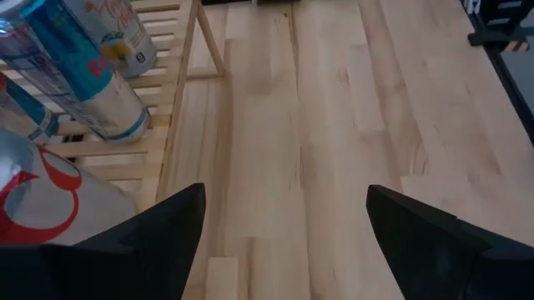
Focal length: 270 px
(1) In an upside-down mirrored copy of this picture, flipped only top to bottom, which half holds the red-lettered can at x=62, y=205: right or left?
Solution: Left.
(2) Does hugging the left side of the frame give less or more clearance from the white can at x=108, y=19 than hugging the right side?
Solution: Less.
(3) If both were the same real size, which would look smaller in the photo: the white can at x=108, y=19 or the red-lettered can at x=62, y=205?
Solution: The white can.
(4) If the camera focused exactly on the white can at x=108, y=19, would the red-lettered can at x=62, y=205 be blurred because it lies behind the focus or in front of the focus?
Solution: In front of the focus.
